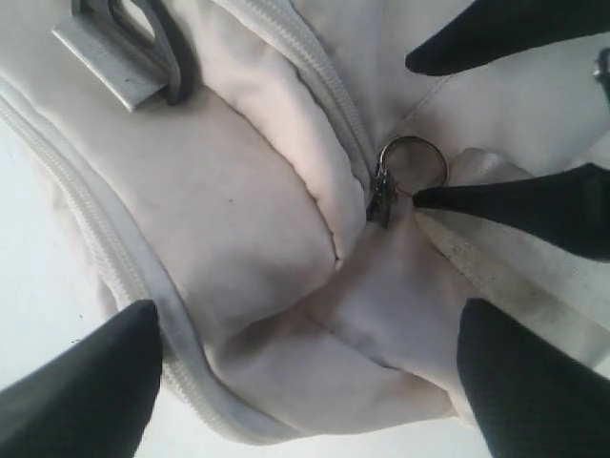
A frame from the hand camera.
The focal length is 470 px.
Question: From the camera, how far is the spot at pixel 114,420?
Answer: Approx. 9.4 cm

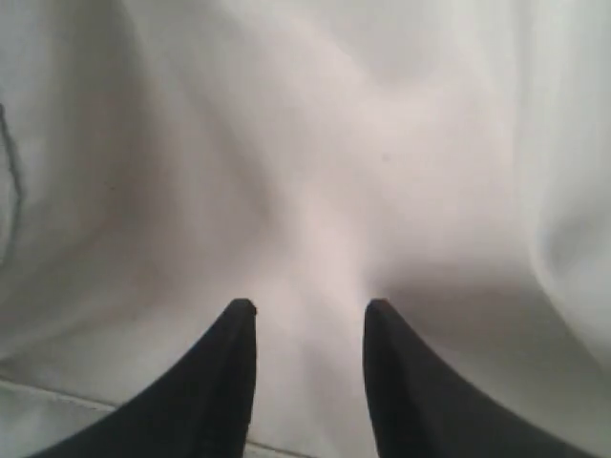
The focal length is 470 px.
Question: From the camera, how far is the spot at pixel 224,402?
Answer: Approx. 9.1 cm

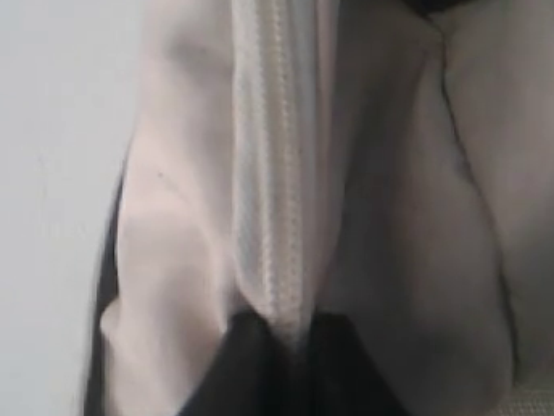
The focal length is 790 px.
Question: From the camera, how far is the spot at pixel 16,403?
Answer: Approx. 31.6 cm

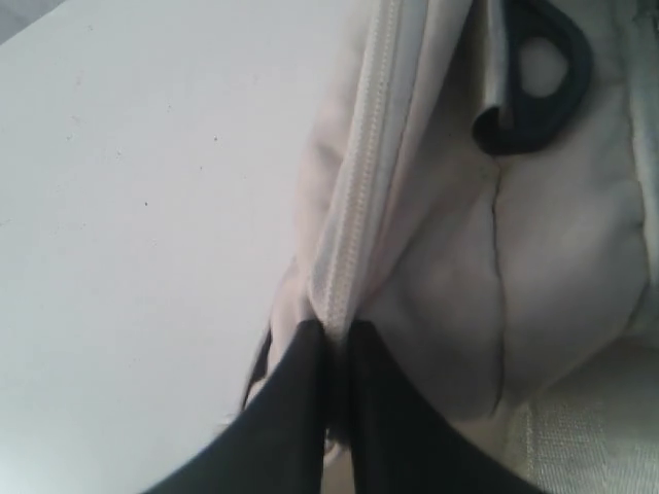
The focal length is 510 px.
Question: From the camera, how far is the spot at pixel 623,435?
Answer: Approx. 17.6 cm

